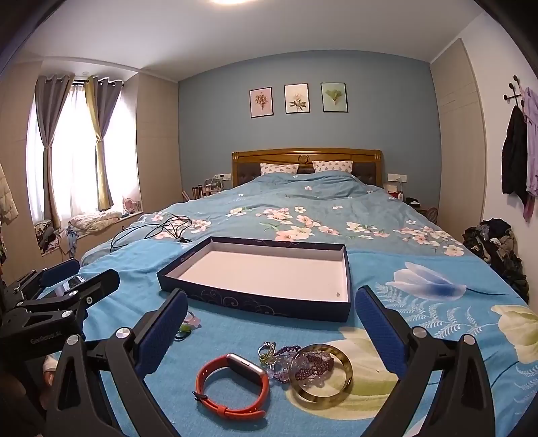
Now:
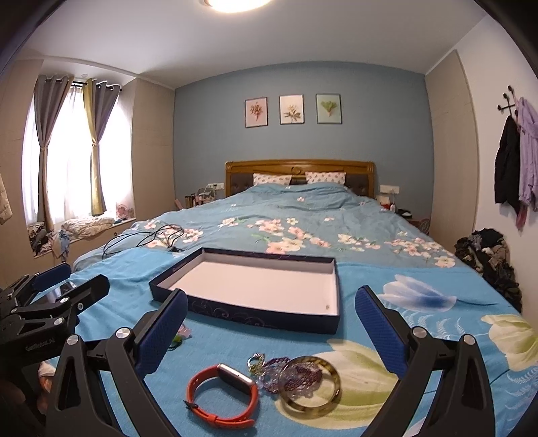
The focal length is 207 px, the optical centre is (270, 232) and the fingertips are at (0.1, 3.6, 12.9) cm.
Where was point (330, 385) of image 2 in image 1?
[342, 374]
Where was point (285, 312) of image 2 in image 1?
[296, 299]
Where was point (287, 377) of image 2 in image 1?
[299, 366]
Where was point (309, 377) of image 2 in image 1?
[320, 366]
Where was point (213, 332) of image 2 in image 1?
[223, 322]
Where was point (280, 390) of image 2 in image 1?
[291, 379]
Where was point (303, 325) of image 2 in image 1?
[313, 313]
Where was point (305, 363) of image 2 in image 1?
[316, 352]
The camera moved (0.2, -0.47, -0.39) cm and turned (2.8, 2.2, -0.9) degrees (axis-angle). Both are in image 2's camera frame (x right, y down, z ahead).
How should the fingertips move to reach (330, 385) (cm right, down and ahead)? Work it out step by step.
Match in image 1: (342, 374)
Lens distortion: too large to triangulate
Depth by eye ≈ 15.8 cm
Right of the camera ≈ 6.0 cm
Down from the camera ≈ 15.2 cm
From the fingertips = (right, down, depth) − fingertips = (6.0, 15.2, 15.8) − (0.1, 3.6, 12.9) = (5.9, 11.6, 2.9) cm
Between the fingers? no
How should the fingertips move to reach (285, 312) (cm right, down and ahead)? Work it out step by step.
Match in image 1: (296, 299)
Lens distortion: small
With the camera's turn undone = (296, 299) rotated by (-2.8, -2.2, 0.9) degrees = (287, 310)
Disparity in x = 287 − 285 = 2 px, too small to triangulate
Depth by eye ≈ 24.8 cm
Right of the camera ≈ 1.9 cm
Down from the camera ≈ 10.0 cm
From the fingertips = (right, down, depth) − fingertips = (1.9, 10.0, 24.8) − (0.1, 3.6, 12.9) = (1.8, 6.4, 11.9) cm
Between the fingers? no
